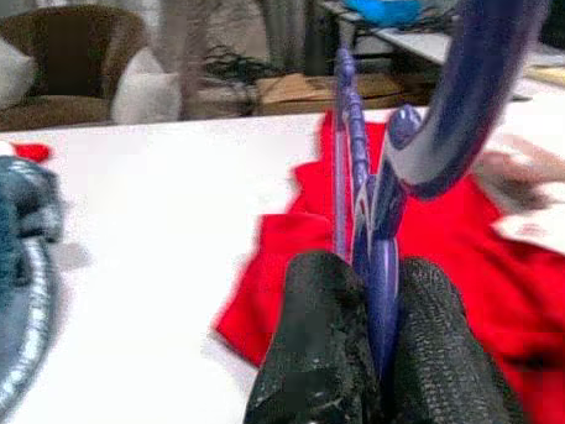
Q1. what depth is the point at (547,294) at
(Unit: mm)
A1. 245

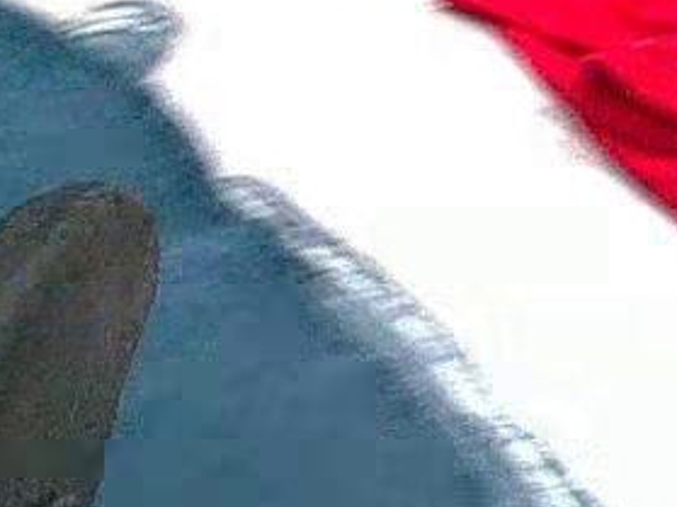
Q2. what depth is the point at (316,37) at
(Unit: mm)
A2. 442

